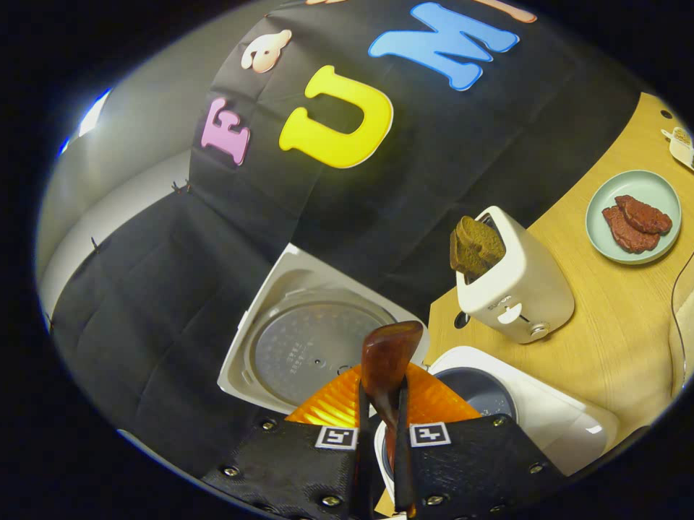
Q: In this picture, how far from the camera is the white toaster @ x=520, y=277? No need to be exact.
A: 218 mm
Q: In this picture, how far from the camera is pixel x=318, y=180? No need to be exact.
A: 643 mm
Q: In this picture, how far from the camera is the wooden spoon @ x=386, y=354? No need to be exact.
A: 90 mm
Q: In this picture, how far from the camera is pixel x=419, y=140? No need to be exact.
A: 469 mm
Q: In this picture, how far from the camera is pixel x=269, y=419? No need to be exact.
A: 67 mm
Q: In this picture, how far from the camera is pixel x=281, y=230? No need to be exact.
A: 807 mm
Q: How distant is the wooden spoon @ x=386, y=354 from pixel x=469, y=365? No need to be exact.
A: 199 mm
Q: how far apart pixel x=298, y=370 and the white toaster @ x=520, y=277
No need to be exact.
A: 289 mm
